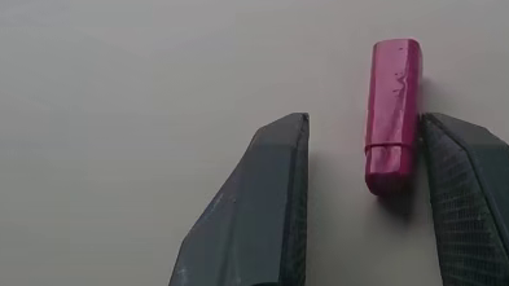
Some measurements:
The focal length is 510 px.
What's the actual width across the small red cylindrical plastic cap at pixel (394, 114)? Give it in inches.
0.4 inches
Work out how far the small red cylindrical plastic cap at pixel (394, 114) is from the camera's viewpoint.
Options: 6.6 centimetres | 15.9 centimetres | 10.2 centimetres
10.2 centimetres
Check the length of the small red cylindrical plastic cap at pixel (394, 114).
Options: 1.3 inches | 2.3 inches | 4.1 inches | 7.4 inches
1.3 inches
